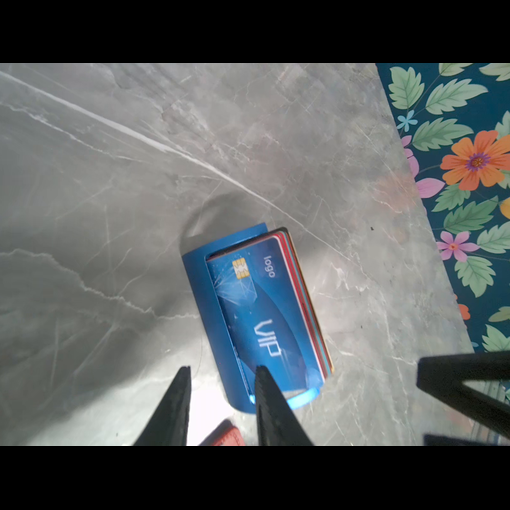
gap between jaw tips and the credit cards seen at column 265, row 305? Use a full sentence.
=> Measured at the fingertips, my distance to the credit cards seen at column 265, row 305 is 5.0 cm.
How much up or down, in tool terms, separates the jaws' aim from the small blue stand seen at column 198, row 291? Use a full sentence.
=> The up/down offset of the small blue stand seen at column 198, row 291 from the tool axis, in the end effector's frame, is 0.1 cm up.
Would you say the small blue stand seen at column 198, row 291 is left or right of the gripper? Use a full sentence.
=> The side of the gripper that the small blue stand seen at column 198, row 291 is on is the left.
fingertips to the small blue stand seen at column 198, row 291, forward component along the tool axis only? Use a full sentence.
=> Measured along the approach axis, the fingertips are short of the small blue stand seen at column 198, row 291 by 6.0 cm.
